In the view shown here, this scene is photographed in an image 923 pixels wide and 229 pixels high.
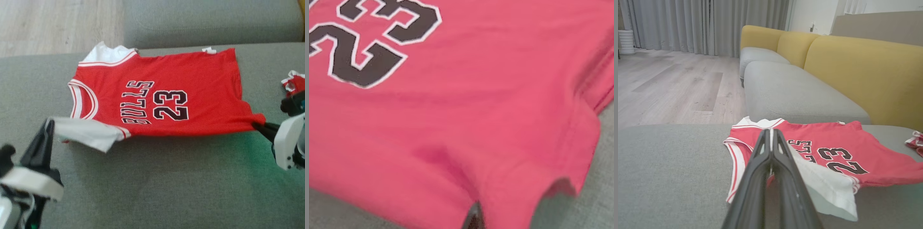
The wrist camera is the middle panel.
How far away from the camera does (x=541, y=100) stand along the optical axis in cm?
19.7

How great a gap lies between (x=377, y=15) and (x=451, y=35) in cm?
6.1

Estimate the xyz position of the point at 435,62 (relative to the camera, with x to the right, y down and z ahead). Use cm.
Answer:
(-1.7, -3.3, 22.8)

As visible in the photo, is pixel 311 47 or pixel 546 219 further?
pixel 311 47

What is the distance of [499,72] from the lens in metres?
0.218

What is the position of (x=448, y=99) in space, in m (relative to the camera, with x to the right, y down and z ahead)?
(-0.008, -0.009, 0.208)

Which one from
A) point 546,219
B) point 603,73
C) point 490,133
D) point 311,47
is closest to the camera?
point 546,219

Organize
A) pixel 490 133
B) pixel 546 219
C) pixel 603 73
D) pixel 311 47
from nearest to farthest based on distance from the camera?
pixel 546 219
pixel 490 133
pixel 603 73
pixel 311 47

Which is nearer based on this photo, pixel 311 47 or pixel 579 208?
pixel 579 208

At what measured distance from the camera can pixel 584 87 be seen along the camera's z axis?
203 millimetres

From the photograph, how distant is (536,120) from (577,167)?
0.037 metres

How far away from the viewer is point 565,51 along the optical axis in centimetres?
22.2

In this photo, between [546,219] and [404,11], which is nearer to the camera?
[546,219]

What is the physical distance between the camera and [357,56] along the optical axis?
239 millimetres

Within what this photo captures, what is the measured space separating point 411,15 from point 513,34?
7.6 centimetres

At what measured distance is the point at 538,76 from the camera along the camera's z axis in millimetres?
211

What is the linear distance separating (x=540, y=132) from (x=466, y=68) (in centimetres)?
7.0

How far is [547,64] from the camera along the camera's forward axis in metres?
0.217

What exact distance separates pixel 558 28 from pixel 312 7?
18.4 centimetres

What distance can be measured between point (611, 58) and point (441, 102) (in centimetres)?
11.4

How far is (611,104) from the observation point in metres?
0.200

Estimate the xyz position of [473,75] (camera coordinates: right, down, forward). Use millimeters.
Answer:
(8, -24, 218)

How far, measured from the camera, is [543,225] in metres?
0.161
